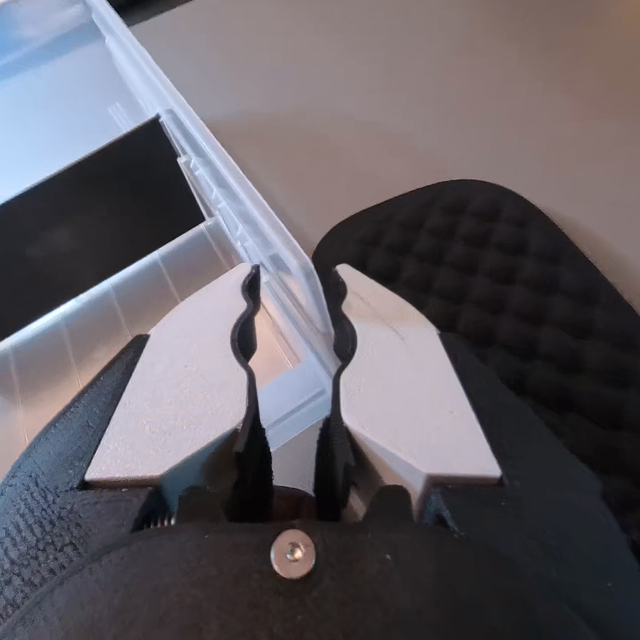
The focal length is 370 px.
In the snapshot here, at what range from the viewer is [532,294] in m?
0.170

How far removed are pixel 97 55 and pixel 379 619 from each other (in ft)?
1.101

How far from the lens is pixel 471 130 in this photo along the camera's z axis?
0.238 meters

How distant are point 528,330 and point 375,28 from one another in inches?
11.14

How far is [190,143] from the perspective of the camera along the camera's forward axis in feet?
0.525

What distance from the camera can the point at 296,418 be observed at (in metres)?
0.165

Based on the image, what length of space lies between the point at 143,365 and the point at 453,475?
6.6 centimetres

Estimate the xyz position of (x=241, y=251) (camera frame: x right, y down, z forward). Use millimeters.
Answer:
(-46, -41, 209)

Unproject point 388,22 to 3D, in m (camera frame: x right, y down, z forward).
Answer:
(0.055, -0.249, 0.298)

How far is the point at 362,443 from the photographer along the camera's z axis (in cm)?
7.0

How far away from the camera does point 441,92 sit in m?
0.255

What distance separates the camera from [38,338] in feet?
0.711

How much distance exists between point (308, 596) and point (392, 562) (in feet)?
0.038

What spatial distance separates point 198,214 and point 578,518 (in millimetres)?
216

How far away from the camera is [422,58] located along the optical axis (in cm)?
27.3

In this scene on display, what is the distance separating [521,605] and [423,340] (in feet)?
0.176

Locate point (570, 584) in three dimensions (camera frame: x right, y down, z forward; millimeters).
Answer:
(33, 34, 54)

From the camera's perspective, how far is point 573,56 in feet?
0.825
